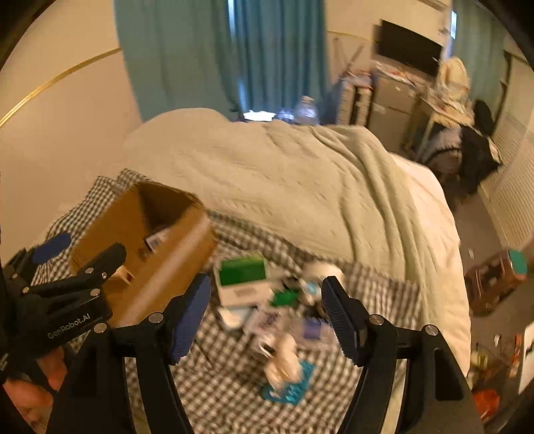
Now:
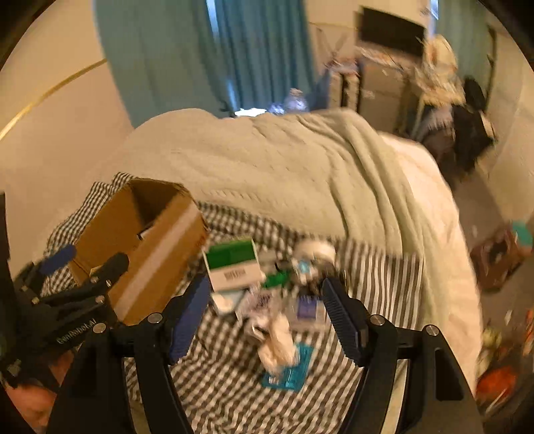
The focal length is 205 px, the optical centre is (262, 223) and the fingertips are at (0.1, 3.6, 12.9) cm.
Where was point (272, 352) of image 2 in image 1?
[277, 369]
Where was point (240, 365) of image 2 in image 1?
[242, 377]
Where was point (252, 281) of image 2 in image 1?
[260, 299]
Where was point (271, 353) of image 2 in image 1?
[276, 370]
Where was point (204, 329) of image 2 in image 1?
[209, 342]
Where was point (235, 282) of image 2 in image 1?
[244, 299]
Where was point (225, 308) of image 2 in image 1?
[233, 324]
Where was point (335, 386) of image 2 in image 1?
[332, 401]
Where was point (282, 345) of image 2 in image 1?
[287, 362]
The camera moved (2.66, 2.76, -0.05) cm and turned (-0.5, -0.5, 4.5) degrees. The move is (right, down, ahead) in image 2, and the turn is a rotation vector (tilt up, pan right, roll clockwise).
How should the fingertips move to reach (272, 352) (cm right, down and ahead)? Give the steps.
Match in image 1: (277, 369)
Lens distortion: too large to triangulate
Depth ≈ 27.0 cm
Right of the camera ≈ 1.4 cm
Down from the camera ≈ 19.9 cm
From the fingertips = (right, down, depth) - fingertips = (1.4, 19.9, 27.0) - (0.1, 3.6, 12.9) = (1.3, 16.3, 14.1) cm
Would closing now pinch that exact spot? no
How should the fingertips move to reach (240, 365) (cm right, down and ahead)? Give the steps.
Match in image 1: (242, 377)
Lens distortion: too large to triangulate
Depth ≈ 27.8 cm
Right of the camera ≈ -3.7 cm
Down from the camera ≈ 23.4 cm
From the fingertips = (right, down, depth) - fingertips = (-3.7, 23.4, 27.8) - (0.1, 3.6, 12.9) = (-3.8, 19.8, 14.9) cm
Would closing now pinch that exact spot? no
